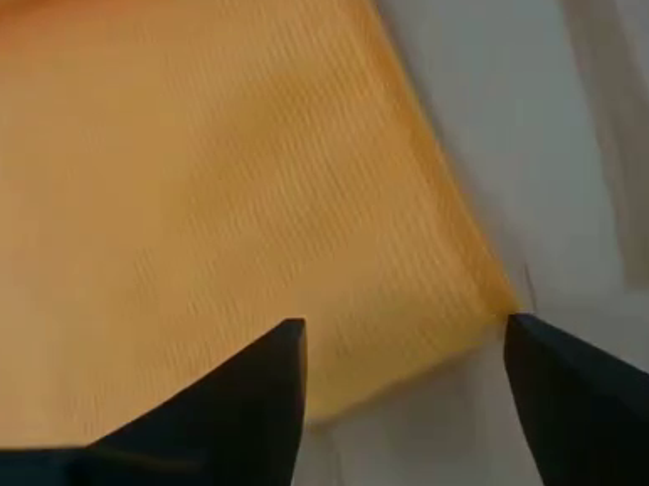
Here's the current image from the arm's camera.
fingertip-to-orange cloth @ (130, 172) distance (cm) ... 9.3
